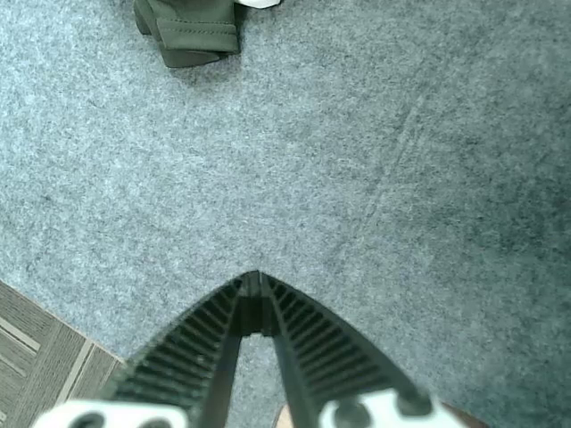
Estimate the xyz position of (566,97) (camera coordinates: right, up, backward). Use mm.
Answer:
(166, 69, -236)

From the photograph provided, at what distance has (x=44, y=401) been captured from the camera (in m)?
1.095

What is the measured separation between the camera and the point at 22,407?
3.650 feet

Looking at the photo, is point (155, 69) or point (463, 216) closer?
point (463, 216)

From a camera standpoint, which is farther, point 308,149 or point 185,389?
point 308,149

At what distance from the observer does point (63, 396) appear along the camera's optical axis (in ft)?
3.549

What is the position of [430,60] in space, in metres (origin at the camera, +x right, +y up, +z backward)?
(0.092, 0.097, -0.253)

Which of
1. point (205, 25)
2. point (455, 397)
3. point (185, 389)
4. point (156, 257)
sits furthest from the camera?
point (156, 257)

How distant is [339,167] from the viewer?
10.44 inches

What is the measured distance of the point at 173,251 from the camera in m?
0.291

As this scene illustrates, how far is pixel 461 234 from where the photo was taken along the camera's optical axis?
0.814ft

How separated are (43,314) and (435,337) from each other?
114.6cm

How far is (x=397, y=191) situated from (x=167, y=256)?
16.7 cm

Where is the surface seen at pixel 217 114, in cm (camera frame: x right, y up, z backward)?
(-4.7, 7.1, -28.5)

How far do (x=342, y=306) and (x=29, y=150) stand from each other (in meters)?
0.269

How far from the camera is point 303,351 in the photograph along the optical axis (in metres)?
0.093

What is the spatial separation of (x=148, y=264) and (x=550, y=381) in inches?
10.58

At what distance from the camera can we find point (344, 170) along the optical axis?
0.264 metres

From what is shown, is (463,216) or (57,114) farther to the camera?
(57,114)

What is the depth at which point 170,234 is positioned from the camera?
0.291 m

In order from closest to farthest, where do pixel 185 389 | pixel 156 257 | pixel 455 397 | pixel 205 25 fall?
1. pixel 185 389
2. pixel 455 397
3. pixel 205 25
4. pixel 156 257

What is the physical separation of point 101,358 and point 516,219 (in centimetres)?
111.4

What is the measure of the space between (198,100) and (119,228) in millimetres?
112
